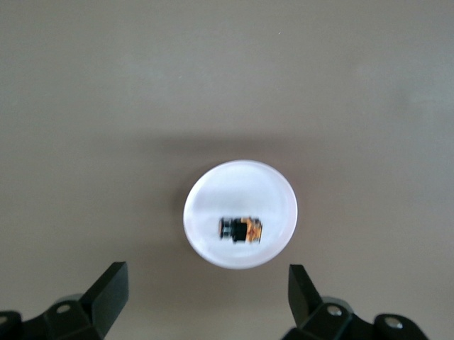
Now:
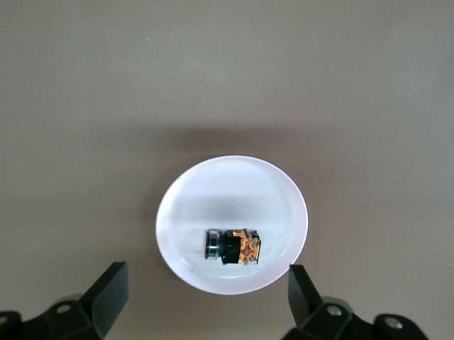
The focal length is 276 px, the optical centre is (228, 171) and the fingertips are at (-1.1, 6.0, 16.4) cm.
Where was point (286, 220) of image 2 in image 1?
[281, 211]
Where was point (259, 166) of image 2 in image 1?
[261, 169]
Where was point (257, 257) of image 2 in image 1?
[259, 238]
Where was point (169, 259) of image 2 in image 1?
[193, 240]
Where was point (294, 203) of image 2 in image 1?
[287, 198]
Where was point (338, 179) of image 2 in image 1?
[321, 178]
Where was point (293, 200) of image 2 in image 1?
[286, 195]
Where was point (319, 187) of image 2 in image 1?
[306, 185]
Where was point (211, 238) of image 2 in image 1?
[225, 223]
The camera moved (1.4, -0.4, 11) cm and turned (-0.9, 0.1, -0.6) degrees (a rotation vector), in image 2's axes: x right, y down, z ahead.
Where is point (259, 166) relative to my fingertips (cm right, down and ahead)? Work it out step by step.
In image 1: (261, 169)
Lens distortion: small
With the camera's turn undone = (261, 169) rotated by (0.9, -0.1, 0.6) degrees = (261, 165)
Shift in x = 261 − 259 = 2 px, too small to triangulate
Depth ≈ 32.7 cm
Right of the camera = (x − centre x) × depth ÷ focal length = (259 − 228) × 32.7 ÷ 276 = 3.7 cm
Down from the camera = (y − centre y) × depth ÷ focal length = (166 − 171) × 32.7 ÷ 276 = -0.6 cm
Offset = (right, down, depth) − fingertips = (3.7, -0.6, 32.7) − (-1.1, 6.0, 16.4) = (4.8, -6.6, 16.3) cm
Would the fingertips close on that exact spot? no
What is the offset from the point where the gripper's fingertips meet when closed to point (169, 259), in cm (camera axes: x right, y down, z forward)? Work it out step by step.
In image 1: (193, 240)
Lens distortion: small
With the camera's turn undone = (193, 240) rotated by (0.9, -0.1, 0.6) degrees = (192, 235)
Shift in y = 235 − 259 = -24 px
Pixels from centre = 235 − 171 = 64 px
Depth = (focal length × move down − pixels from centre × move ahead) ÷ shift = (276 × (-0.4) − 64 × 11) ÷ (-24) = (-110.4 − 704) ÷ (-24) = -814.4 ÷ (-24) = 33.9 cm
Right of the camera ≈ -7.3 cm
Down from the camera ≈ 11.0 cm
Offset = (right, down, depth) − fingertips = (-7.3, 11.0, 33.9) − (-1.1, 6.0, 16.4) = (-6.2, 5.0, 17.5) cm
Would the fingertips close on that exact spot? no
